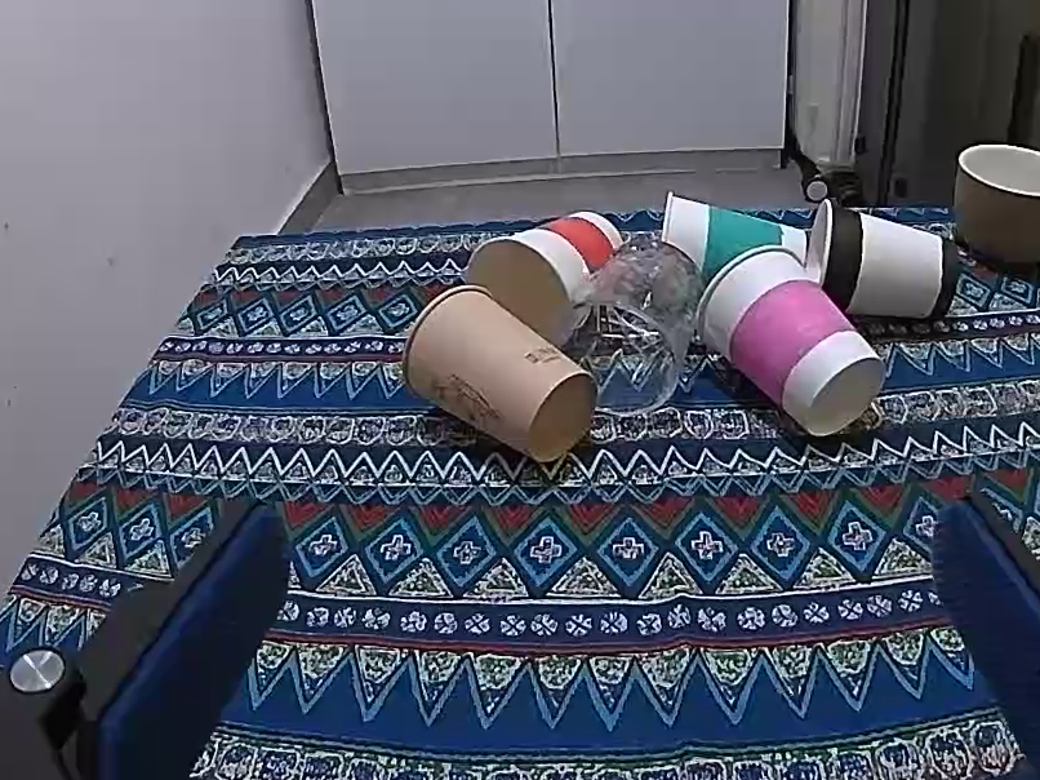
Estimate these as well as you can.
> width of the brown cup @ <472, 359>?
About 5.7 cm.
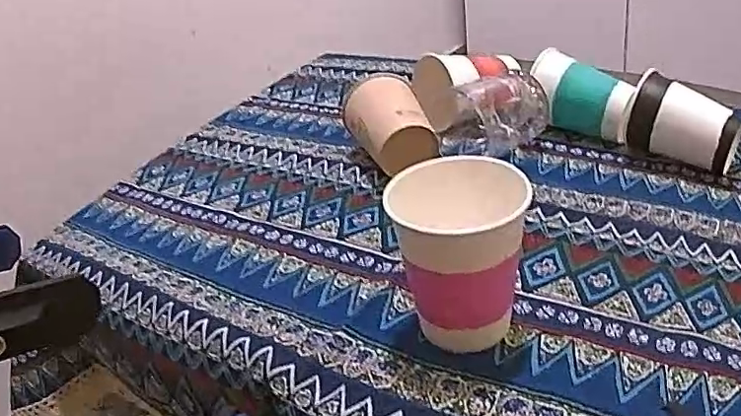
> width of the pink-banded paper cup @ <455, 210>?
About 6.3 cm.
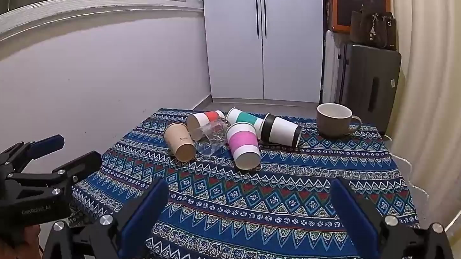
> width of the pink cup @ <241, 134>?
About 6.0 cm.
